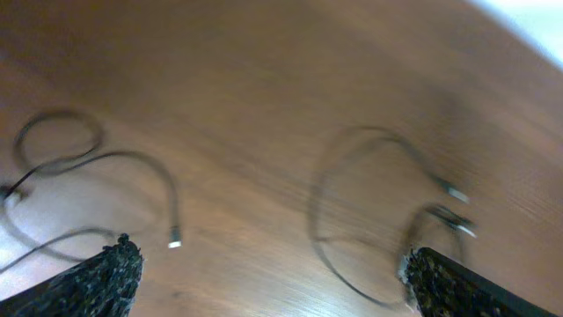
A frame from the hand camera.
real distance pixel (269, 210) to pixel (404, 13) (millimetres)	355
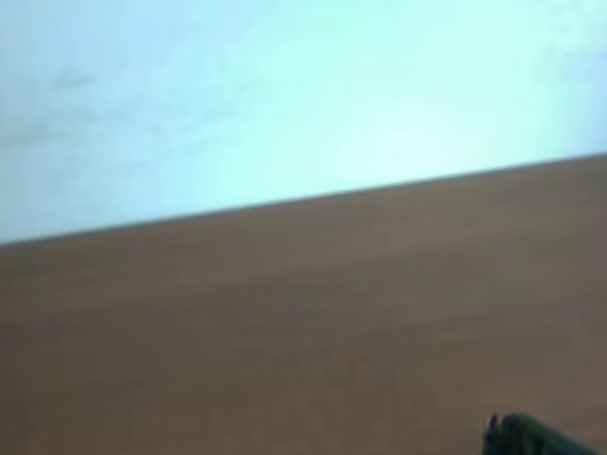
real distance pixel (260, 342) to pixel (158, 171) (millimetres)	272
